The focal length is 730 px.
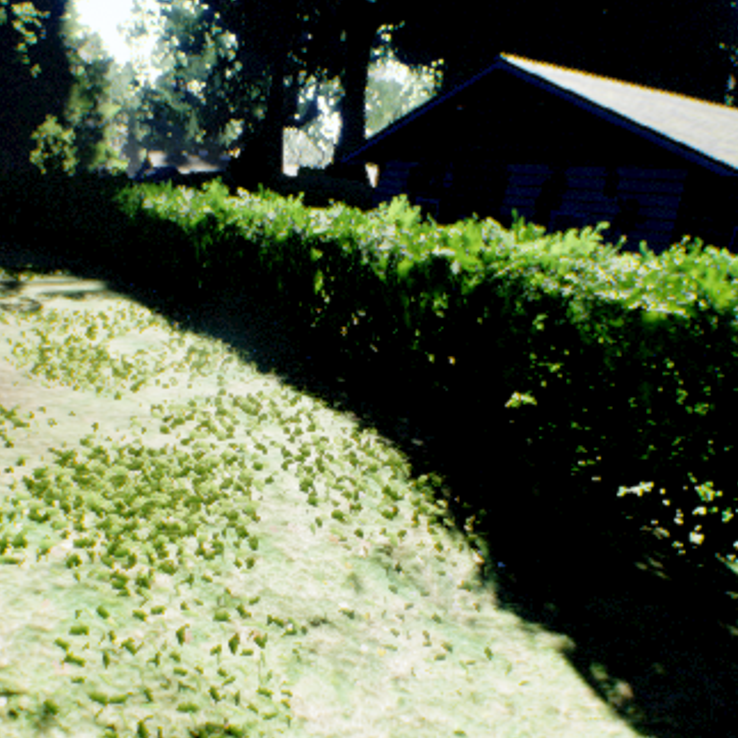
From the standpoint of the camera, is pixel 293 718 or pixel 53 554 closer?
pixel 293 718

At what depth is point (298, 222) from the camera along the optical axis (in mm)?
12747

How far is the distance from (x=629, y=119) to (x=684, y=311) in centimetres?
980

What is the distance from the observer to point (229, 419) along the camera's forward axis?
8.70 meters

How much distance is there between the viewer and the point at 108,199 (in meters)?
21.5

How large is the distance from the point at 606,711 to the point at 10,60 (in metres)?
73.9

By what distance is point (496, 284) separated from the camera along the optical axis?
9379 millimetres

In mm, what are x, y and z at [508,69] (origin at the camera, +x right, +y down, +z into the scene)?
(3083, -6691, 18370)

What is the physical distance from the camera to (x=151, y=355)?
11.4 m

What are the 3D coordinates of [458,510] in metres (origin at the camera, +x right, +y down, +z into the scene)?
(0.92, 1.53, 7.71)

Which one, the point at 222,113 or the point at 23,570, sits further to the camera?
the point at 222,113

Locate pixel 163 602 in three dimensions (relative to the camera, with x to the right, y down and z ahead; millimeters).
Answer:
(-1487, 1684, 4971)

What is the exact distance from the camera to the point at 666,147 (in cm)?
1519

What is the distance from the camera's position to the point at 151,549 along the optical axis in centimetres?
510

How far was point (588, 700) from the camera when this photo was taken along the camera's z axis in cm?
555

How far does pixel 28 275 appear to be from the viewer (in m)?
18.0

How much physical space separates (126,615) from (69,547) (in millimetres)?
803

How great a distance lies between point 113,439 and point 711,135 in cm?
1483

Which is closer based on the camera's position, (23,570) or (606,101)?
(23,570)

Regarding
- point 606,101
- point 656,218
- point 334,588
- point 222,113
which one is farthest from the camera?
point 222,113

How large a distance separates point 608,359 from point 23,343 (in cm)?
815

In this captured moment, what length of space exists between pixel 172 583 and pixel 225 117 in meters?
80.9

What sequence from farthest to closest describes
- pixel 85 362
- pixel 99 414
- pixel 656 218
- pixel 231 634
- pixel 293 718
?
pixel 656 218 → pixel 85 362 → pixel 99 414 → pixel 231 634 → pixel 293 718
